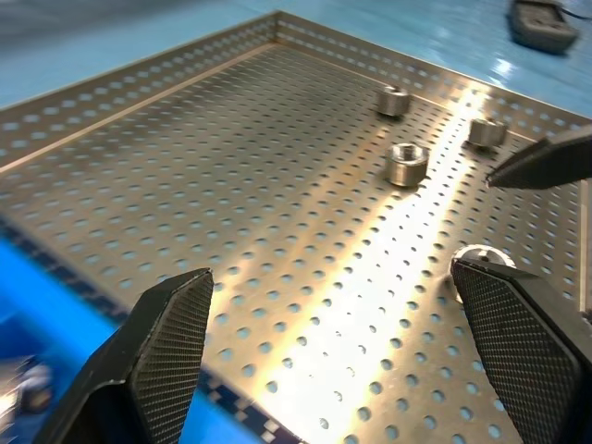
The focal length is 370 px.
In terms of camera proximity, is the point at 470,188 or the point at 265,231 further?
the point at 470,188

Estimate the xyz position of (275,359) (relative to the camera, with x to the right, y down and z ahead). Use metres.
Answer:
(-0.012, 0.074, 0.199)

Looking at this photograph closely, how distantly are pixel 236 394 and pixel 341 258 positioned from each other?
0.113 m

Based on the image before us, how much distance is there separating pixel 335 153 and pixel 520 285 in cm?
27.0

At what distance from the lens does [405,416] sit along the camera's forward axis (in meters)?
0.185

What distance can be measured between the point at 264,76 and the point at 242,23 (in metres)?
0.076

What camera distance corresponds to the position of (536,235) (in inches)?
11.33

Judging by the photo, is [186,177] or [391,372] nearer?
[391,372]

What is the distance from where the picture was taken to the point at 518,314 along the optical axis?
75 millimetres

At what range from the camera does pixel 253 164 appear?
31.0 centimetres

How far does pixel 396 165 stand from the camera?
0.297 metres

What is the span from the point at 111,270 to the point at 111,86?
187 mm

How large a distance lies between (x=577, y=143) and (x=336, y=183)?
0.169 metres

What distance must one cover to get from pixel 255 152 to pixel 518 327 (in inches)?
10.79

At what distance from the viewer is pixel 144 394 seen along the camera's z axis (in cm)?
6.3

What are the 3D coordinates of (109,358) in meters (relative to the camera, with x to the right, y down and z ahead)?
(-0.033, 0.023, 0.063)

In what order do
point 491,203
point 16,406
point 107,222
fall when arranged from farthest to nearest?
point 491,203 → point 107,222 → point 16,406

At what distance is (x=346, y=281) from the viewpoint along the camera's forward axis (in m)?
0.239

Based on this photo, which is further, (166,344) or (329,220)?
(329,220)

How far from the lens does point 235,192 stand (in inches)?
11.25

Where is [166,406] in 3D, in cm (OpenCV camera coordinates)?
(-2.5, 3.6, 7.1)

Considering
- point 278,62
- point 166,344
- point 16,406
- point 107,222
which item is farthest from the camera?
point 278,62

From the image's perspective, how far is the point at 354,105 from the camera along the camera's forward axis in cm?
39.7
